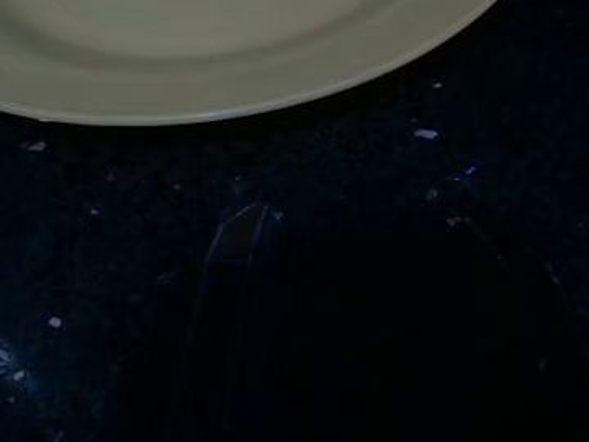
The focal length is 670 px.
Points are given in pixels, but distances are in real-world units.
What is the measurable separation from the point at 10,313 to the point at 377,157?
0.086 meters

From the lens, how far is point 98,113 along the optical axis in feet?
0.506

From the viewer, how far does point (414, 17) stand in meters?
0.170

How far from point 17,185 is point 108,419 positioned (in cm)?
6.5

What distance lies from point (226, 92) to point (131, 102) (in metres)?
0.022

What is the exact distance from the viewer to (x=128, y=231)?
0.150m

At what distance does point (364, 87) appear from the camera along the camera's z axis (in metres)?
0.170

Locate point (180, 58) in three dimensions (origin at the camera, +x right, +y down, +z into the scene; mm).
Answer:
(-31, -45, 179)

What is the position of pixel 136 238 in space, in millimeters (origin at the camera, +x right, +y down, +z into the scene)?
(-34, 3, 149)

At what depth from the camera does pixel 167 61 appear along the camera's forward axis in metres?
0.177

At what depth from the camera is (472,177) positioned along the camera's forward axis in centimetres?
15.1

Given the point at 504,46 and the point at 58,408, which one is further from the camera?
the point at 504,46

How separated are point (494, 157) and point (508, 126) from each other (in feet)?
0.036

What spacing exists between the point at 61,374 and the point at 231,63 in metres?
0.084

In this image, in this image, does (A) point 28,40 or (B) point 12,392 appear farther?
(A) point 28,40

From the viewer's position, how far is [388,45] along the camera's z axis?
0.163 metres

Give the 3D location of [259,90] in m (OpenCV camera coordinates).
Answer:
(-0.008, -0.031, 0.156)

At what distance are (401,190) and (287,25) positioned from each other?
2.55 inches

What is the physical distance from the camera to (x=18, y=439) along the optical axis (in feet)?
0.415

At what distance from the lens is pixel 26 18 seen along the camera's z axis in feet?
0.624

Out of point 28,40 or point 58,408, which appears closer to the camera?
point 58,408
